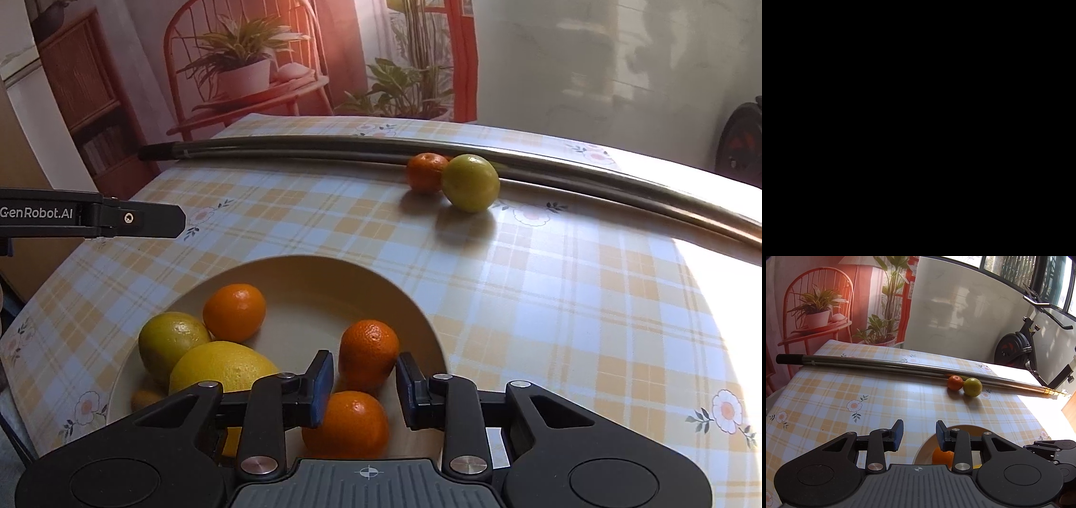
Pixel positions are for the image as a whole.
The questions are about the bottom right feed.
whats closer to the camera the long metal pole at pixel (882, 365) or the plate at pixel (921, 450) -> The plate is nearer the lens.
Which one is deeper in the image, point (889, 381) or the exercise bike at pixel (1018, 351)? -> It's the exercise bike at pixel (1018, 351).
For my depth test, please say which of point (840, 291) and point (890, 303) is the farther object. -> The farther one is point (890, 303).
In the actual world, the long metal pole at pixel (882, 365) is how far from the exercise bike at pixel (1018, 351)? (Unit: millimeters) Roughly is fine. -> About 1201 millimetres apart.
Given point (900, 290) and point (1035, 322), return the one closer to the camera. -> Point (900, 290) sits closer.
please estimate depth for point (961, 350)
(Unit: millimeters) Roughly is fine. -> It's roughly 1554 millimetres from the lens.
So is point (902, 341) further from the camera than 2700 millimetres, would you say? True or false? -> False.
